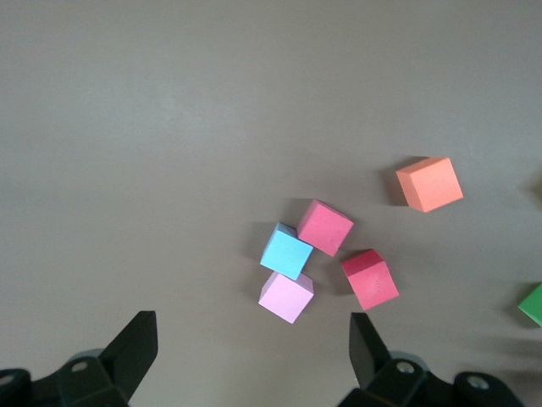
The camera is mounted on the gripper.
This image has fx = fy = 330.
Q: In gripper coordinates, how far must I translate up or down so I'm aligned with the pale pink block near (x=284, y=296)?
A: 104 millimetres down
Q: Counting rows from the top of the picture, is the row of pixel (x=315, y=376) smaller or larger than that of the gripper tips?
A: larger
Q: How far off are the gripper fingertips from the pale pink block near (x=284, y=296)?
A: 349 millimetres
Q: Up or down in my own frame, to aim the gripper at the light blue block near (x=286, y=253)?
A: down
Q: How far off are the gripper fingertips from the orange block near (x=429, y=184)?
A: 394 millimetres
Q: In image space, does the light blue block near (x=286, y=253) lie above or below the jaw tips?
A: above
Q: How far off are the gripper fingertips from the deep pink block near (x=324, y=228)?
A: 333 millimetres
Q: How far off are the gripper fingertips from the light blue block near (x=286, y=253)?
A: 328 millimetres
